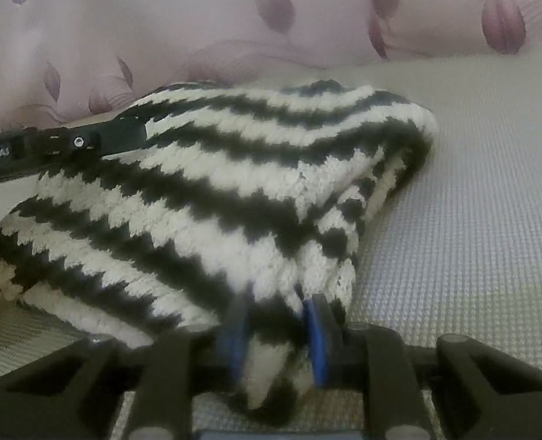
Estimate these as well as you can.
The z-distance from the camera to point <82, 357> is 78 millimeters.
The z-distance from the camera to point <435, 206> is 246 millimeters.
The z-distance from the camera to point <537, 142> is 274 millimeters.
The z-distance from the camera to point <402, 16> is 471 millimeters.
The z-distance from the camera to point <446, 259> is 206 millimeters.
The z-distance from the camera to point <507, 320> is 165 millimeters.
